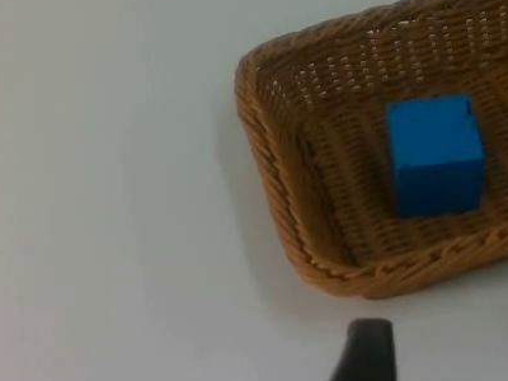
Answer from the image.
Is the blue cube at (436, 149) wider than 0.03 meters in width? (yes/no)
yes
Does the basket at (487, 36) need to move down or up in the image so that it reaches the blue cube at (436, 149)?
down
Identify the direction, left or right, in which the blue cube at (436, 149) must move to be horizontally centred in the picture.
left
